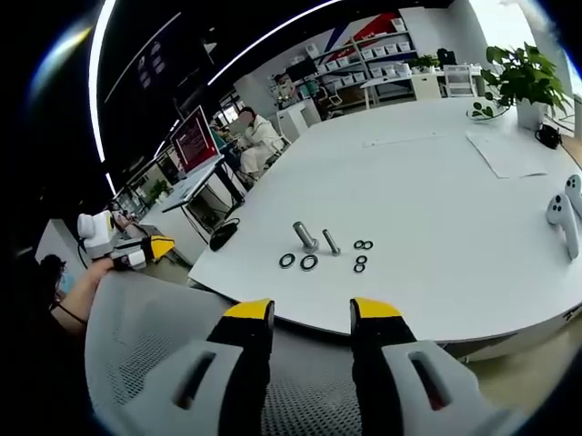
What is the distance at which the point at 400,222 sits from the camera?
1.066ft

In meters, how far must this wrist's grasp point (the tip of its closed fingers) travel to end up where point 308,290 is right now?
0.196

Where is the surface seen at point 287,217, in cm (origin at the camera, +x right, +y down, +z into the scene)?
(-4.1, 0.2, 50.5)

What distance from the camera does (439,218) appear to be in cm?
28.5

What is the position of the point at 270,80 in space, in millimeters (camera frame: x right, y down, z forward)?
(-947, -3910, 4433)

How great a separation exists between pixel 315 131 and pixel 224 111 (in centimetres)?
526.6

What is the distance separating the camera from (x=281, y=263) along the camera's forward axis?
1.265 ft

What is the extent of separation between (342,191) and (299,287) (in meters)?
0.270

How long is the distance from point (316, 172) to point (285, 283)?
0.408 meters

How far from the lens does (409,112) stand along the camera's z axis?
72.9 cm

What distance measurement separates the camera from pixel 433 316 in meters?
0.183

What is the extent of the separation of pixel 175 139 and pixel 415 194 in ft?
3.497

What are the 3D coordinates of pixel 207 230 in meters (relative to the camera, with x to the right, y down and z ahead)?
(-1.243, 0.178, 2.270)

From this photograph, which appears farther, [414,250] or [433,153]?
[433,153]

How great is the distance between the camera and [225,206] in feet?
8.591

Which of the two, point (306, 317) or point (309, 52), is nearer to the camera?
point (306, 317)

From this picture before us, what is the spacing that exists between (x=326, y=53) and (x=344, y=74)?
88.7 cm

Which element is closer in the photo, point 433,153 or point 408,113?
point 433,153

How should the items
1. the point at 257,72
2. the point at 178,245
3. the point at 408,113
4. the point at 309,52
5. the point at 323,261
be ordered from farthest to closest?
the point at 257,72
the point at 309,52
the point at 178,245
the point at 408,113
the point at 323,261

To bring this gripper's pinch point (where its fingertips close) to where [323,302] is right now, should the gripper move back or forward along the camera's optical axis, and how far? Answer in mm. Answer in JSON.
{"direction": "forward", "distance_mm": 153}

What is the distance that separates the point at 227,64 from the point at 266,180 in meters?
5.132

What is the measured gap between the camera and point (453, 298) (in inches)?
7.20

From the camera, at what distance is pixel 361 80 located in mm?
3844

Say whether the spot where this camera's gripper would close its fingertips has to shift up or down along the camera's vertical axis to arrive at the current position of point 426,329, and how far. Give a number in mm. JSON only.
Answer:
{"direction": "down", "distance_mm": 89}

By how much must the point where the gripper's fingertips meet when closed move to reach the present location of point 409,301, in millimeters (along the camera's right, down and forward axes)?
(135, 62, 90)

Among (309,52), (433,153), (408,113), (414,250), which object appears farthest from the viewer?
(309,52)

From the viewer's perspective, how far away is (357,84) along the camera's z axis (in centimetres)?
394.0
